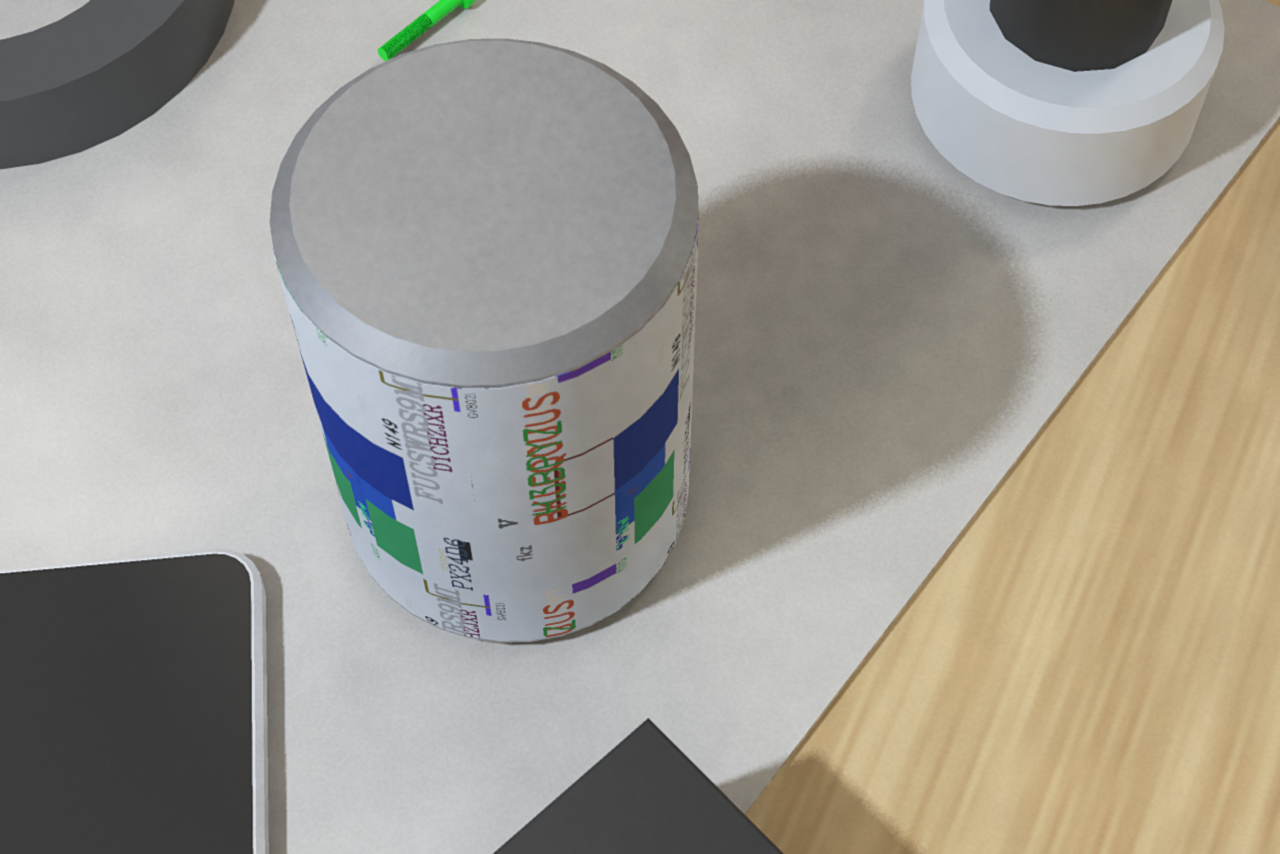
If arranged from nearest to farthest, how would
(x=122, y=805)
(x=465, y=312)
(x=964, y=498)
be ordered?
1. (x=465, y=312)
2. (x=122, y=805)
3. (x=964, y=498)

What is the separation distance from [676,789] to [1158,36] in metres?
0.216

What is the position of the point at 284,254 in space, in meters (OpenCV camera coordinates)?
(-0.060, -0.029, 0.345)

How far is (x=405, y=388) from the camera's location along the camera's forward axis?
33.8cm

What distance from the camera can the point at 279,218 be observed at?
1.142 ft

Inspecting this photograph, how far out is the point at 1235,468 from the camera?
449 millimetres

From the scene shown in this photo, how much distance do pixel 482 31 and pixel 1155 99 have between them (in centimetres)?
16.6

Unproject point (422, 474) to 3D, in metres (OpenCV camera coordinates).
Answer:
(-0.039, 0.008, 0.364)

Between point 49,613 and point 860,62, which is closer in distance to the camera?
point 49,613

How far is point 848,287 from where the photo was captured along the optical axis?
471mm

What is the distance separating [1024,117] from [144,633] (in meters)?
0.221

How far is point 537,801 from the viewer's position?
0.409 metres

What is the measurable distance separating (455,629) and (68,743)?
0.262 ft

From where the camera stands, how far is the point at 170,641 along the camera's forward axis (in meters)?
0.417

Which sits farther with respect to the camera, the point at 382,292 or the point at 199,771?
the point at 199,771

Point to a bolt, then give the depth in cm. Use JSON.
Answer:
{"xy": [420, 26], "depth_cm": 50.4}

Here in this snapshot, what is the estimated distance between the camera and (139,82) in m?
0.485

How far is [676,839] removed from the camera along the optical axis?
1.158 ft
